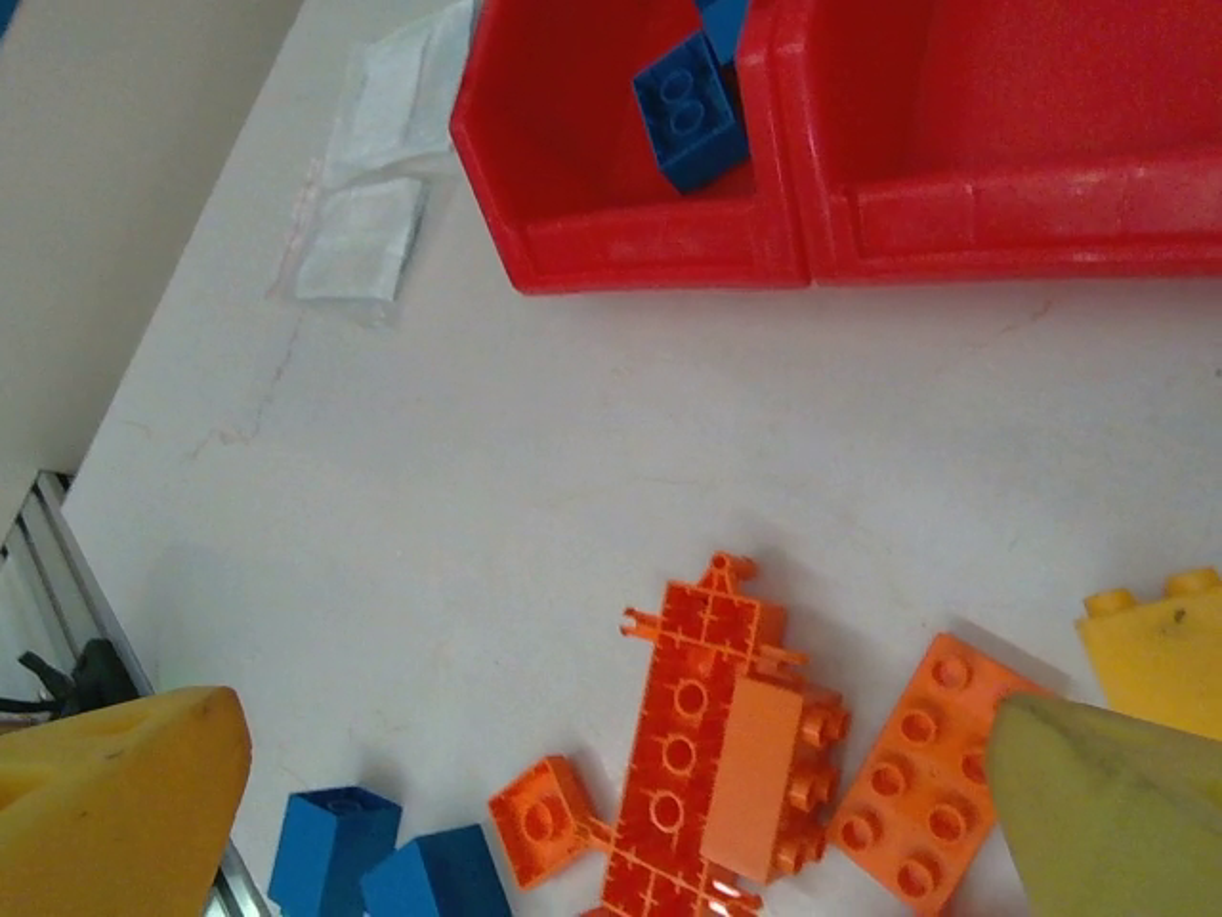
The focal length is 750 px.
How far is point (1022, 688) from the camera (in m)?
0.18
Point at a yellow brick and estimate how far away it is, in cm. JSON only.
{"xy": [1165, 640], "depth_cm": 15.1}
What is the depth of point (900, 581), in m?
0.21
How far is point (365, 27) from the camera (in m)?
0.47
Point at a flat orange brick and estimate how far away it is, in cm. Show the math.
Pixel: (917, 774)
Edge pixels: (879, 881), (1002, 663)
Size in the image = √((1002 − 879)² + (881 − 663)²) = 250 px
True size ≈ 6.4 cm
Depth = focal length × true size ÷ size in the image = 750 × 6.4 ÷ 250 = 19.2 cm
